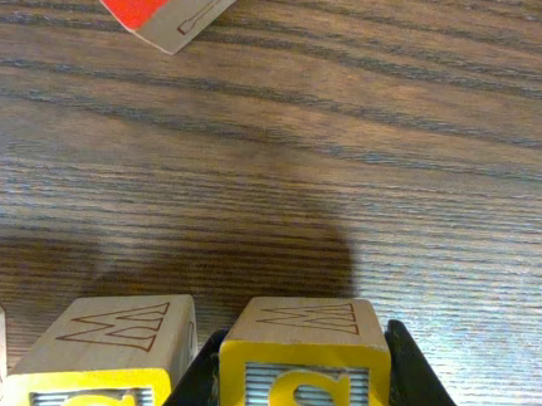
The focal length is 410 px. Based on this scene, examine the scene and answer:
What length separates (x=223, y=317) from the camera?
11.0 centimetres

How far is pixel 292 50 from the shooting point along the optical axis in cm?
9.6

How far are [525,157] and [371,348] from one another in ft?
0.228

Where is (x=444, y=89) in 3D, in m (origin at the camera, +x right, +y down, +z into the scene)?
(0.043, -0.028, 0.099)

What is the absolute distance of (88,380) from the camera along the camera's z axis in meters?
0.076

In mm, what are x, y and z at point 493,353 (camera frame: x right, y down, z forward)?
(66, 45, 115)

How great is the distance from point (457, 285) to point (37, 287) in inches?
4.38

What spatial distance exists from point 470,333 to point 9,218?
0.415ft

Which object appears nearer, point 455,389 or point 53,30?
point 53,30

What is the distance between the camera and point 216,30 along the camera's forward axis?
95 millimetres

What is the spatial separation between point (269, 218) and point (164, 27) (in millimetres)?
50

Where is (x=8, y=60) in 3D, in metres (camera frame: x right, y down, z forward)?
(-0.059, -0.032, 0.096)

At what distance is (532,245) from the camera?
108 mm

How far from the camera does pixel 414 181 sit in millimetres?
103

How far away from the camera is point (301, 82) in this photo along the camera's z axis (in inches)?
3.84

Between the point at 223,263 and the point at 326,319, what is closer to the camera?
the point at 326,319

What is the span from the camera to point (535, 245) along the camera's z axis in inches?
4.25

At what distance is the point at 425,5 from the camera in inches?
3.72

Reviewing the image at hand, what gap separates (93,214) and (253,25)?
60mm

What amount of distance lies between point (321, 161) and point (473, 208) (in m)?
0.043
